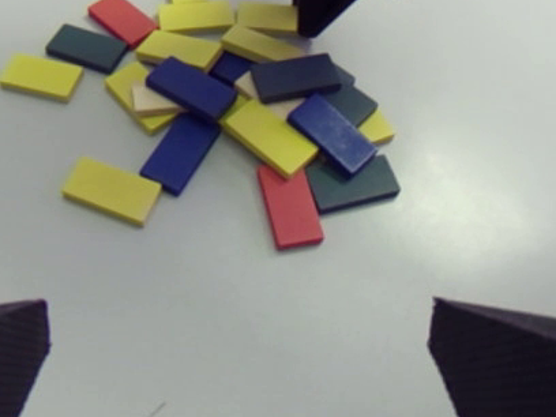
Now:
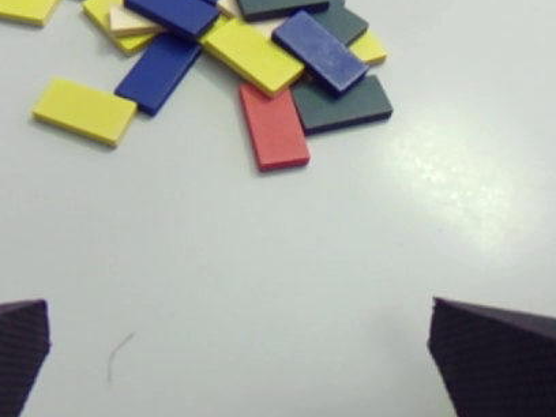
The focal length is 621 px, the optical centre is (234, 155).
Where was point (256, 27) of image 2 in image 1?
[273, 109]
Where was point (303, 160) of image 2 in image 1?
[317, 239]
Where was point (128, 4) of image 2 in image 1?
[150, 85]
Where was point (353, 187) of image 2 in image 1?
[363, 265]
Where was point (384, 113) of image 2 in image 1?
[392, 193]
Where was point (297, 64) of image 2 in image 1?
[312, 147]
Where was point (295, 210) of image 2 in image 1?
[310, 287]
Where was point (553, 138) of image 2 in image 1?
[549, 210]
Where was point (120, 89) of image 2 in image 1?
[145, 170]
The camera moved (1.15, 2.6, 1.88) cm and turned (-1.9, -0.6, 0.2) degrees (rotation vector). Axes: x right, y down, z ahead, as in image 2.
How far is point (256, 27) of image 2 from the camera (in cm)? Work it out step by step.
In image 1: (273, 109)
Lens distortion: small
With the camera's turn undone = (273, 109) rotated by (1.9, 0.6, -0.2) degrees = (279, 88)
Shift in y = 88 - 27 = 61 px
Pixels from centre = 88 - 155 = -67 px
Depth = (focal length * move down - pixels from centre * move ahead) / shift = (621 * 2.6 - (-67) * 1.88) / 61 = (1614.6 - (-125.96)) / 61 = 1740.56 / 61 = 28.5 cm
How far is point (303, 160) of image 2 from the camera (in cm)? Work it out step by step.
In image 1: (317, 239)
Lens distortion: small
With the camera's turn undone = (317, 239) rotated by (1.9, 0.6, -0.2) degrees = (324, 218)
Shift in y = 218 - 160 = 58 px
Pixels from centre = 218 - 155 = 63 px
Depth = (focal length * move down - pixels from centre * move ahead) / shift = (621 * 2.6 - 63 * 1.88) / 58 = (1614.6 - 118.44) / 58 = 1496.16 / 58 = 25.8 cm
